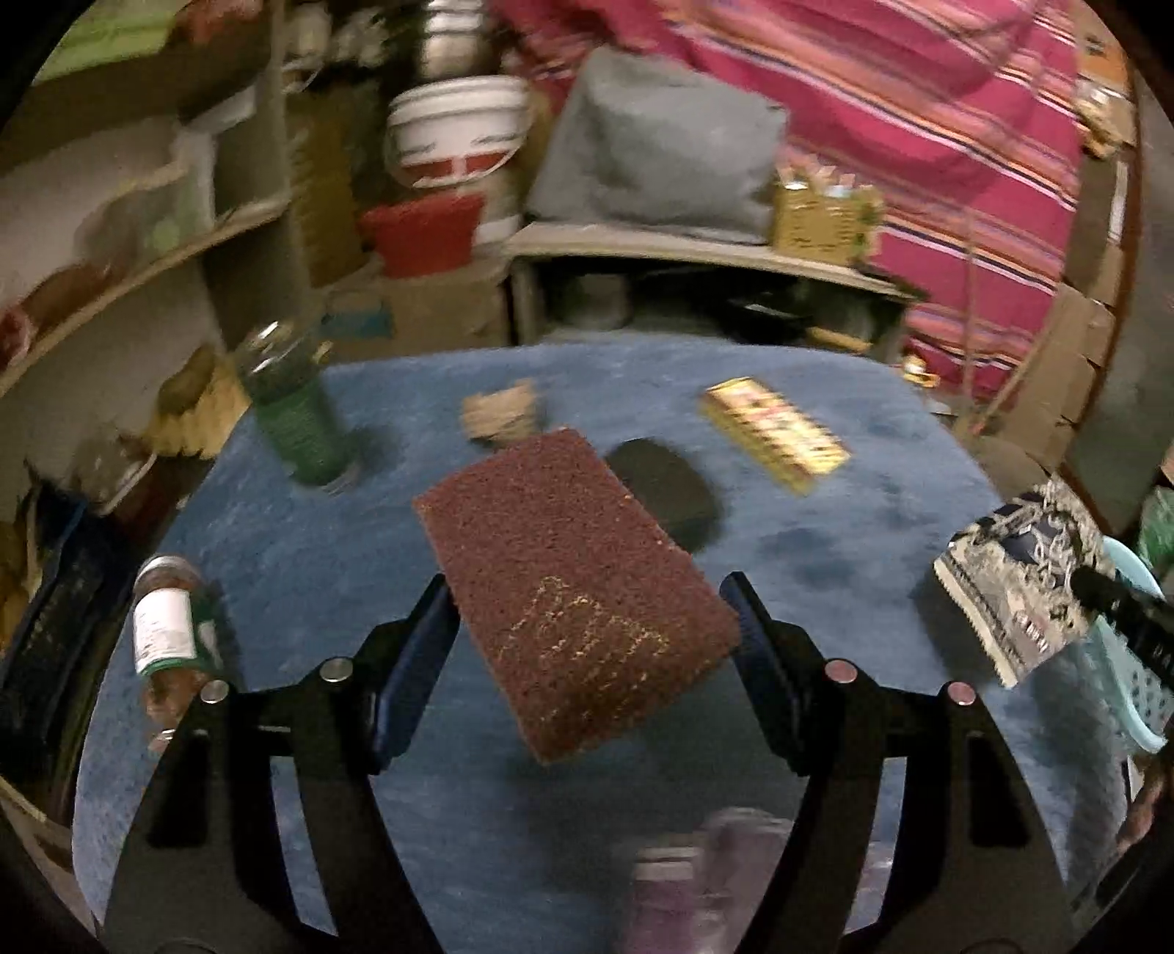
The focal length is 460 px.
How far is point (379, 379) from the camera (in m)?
0.40
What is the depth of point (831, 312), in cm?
78.7
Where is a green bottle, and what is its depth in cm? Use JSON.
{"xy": [293, 418], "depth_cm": 24.3}
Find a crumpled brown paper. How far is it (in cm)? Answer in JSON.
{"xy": [503, 414], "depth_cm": 31.4}
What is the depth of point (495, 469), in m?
0.13
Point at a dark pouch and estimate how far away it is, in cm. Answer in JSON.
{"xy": [668, 492], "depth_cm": 23.6}
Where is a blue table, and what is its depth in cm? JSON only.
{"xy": [293, 543], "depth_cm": 26.1}
